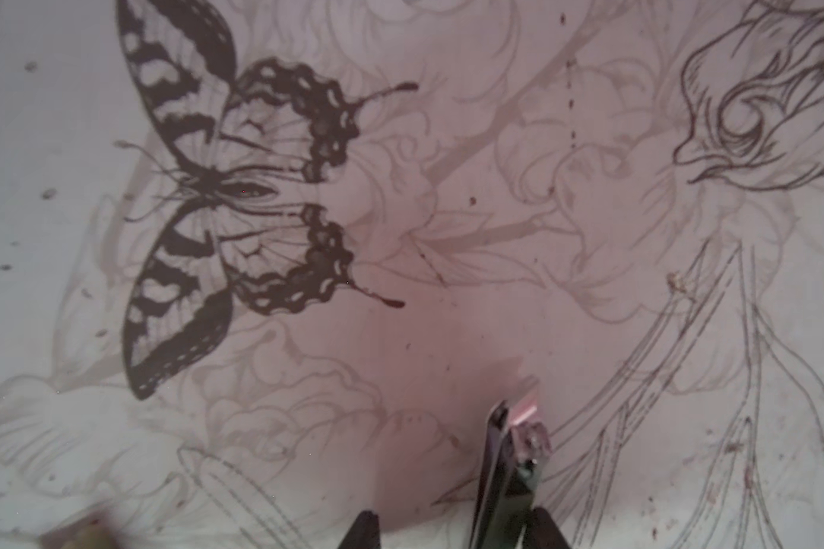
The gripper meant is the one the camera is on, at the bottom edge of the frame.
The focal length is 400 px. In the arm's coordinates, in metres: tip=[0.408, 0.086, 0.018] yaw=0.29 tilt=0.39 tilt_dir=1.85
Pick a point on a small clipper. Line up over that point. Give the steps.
Small clipper: pixel (517, 449)
Going straight down, the gripper lands at: (454, 518)
Gap right in the image: about 0.014 m
Gap up in the image: about 0.020 m
Image right, in the arm's axes = (cos(yaw), sin(yaw)) = (cos(0.29), sin(0.29)) = (0.958, 0.286)
Image up, in the arm's axes = (-sin(yaw), cos(yaw)) = (-0.286, 0.958)
Move = gap right * image right + gap up * image up = 0.014 * (0.958, 0.286) + 0.020 * (-0.286, 0.958) = (0.008, 0.023) m
Target = tip + move = (0.408, 0.086) + (0.008, 0.023) = (0.416, 0.109) m
Length of the move = sqrt(0.008^2 + 0.023^2) = 0.024 m
Already lined up (within 0.02 m)? 0.024 >= 0.02, so no
